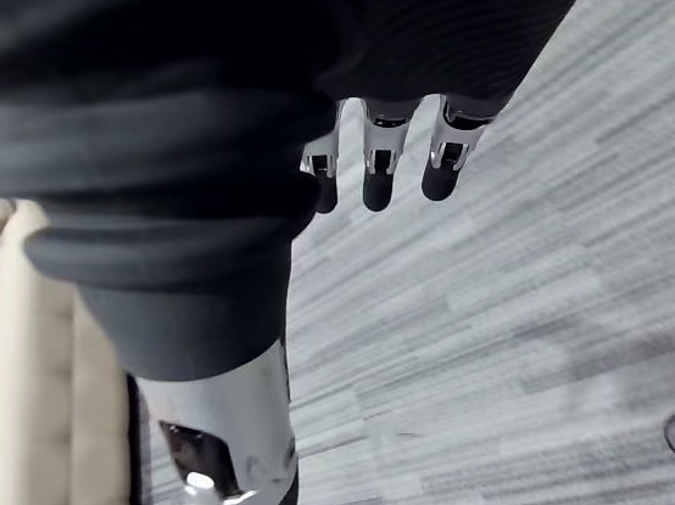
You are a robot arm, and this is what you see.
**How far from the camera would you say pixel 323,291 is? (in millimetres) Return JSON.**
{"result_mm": 848}

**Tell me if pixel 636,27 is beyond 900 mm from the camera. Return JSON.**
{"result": false}

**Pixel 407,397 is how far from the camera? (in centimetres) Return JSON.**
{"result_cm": 65.4}

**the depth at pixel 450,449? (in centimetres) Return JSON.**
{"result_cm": 58.7}

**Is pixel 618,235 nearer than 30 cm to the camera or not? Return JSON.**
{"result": false}

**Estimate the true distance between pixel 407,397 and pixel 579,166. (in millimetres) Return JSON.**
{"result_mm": 470}

